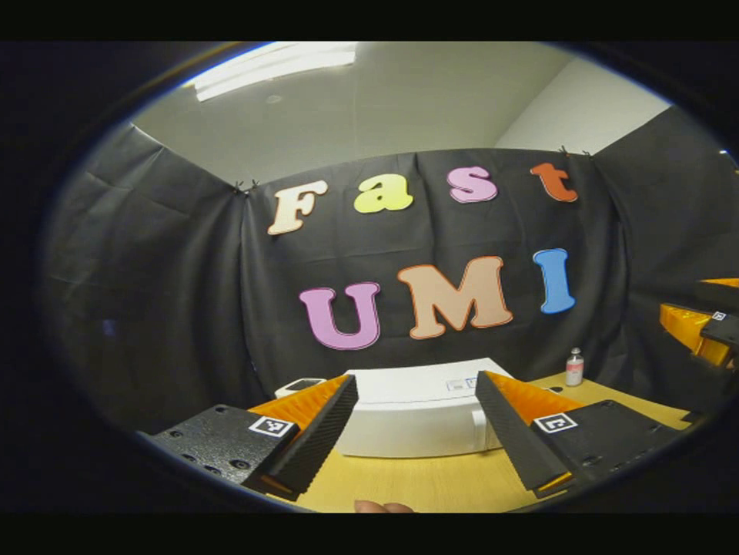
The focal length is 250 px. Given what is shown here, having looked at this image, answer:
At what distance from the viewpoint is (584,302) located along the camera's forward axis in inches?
22.42

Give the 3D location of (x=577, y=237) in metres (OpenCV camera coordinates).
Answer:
(0.728, -0.175, 0.631)

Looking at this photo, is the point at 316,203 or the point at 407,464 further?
the point at 316,203

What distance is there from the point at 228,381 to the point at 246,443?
973 mm

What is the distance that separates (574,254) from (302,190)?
104.0cm

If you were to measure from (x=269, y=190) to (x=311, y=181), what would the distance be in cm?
20.1

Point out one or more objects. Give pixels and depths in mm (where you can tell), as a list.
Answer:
- shut microwave (419,415): 331 mm
- worktop (419,482)

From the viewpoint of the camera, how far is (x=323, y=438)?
79 mm

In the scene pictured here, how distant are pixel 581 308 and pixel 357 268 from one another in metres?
0.77

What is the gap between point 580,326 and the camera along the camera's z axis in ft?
1.83

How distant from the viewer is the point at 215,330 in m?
0.79

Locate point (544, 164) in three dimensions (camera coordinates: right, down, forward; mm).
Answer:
(670, -531, 698)

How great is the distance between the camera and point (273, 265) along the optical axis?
86.0 cm

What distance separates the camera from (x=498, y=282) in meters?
0.70

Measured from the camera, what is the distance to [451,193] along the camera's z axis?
758mm

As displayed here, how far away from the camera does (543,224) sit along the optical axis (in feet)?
2.23

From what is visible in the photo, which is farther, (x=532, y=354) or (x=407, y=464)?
(x=532, y=354)

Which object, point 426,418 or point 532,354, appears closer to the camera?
point 426,418
